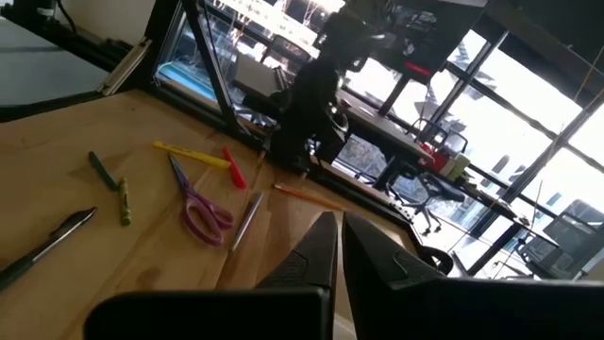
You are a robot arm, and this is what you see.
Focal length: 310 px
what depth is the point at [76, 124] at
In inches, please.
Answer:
17 inches.
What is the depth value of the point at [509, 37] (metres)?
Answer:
2.98 metres.
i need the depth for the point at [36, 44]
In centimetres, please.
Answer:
58 centimetres.
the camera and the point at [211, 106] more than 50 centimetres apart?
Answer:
Yep.
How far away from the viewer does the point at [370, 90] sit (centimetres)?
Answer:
317 centimetres.
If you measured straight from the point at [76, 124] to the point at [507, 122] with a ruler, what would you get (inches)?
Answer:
151 inches.
